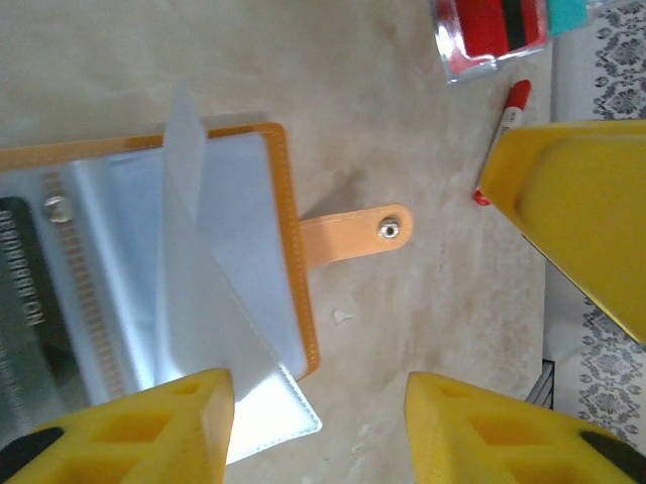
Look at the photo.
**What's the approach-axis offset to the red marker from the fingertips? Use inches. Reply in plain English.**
Approximately 12.3 in.

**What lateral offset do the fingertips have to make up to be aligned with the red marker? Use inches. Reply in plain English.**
Something like 7.1 in right.

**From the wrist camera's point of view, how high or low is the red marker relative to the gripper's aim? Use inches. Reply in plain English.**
Estimate: 1.6 in up.

